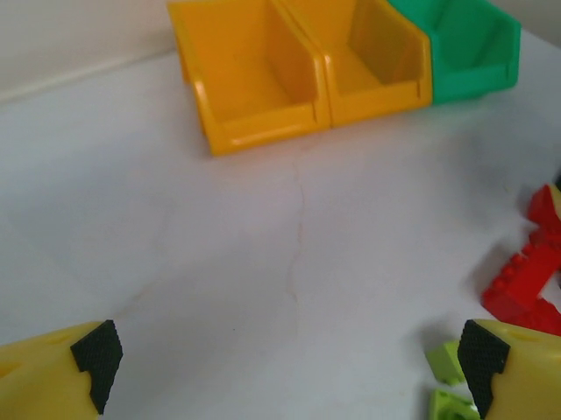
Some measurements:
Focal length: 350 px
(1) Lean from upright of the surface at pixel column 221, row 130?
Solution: ~40°
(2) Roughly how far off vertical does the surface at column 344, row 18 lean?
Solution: ~2°
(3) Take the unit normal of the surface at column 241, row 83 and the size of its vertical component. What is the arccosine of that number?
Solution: ~2°
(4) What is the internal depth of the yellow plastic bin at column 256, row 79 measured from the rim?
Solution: ~2.9in
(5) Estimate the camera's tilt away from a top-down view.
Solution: ~35°
